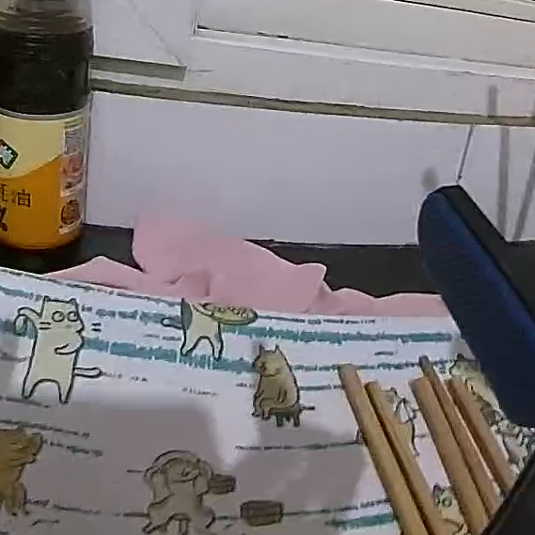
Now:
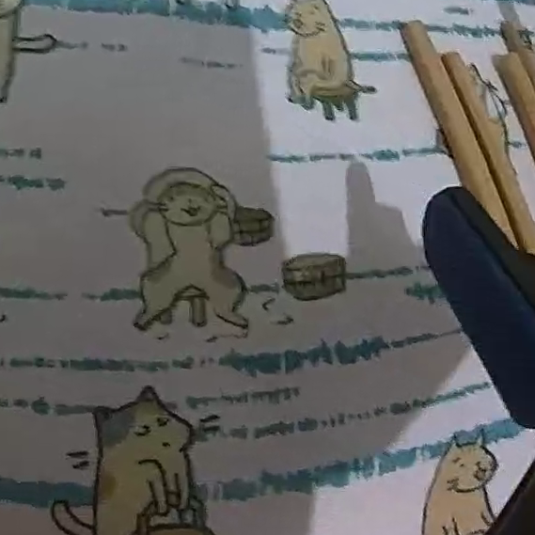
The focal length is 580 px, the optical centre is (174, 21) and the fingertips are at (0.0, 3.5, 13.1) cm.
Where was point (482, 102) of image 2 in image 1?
[396, 412]
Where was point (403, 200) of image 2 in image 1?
[327, 472]
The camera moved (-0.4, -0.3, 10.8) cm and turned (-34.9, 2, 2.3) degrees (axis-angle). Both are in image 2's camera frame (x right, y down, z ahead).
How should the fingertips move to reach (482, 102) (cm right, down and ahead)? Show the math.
Match in image 1: (396, 412)
Lens distortion: too large to triangulate
Estimated depth ~ 17.5 cm
Right of the camera ~ 10.4 cm
Down from the camera ~ 2.7 cm
Offset = (right, down, depth) - fingertips = (10.4, 2.7, 17.5) - (0.0, 3.5, 13.1) = (10.4, -0.8, 4.4) cm
Between the fingers? no
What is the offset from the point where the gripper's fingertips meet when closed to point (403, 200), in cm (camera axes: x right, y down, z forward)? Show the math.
Match in image 1: (327, 472)
Lens distortion: too large to triangulate
Estimated depth ~ 15.0 cm
Right of the camera ~ 6.5 cm
Down from the camera ~ 5.1 cm
Offset = (right, down, depth) - fingertips = (6.5, 5.1, 15.0) - (0.0, 3.5, 13.1) = (6.5, 1.6, 1.9) cm
Between the fingers? no
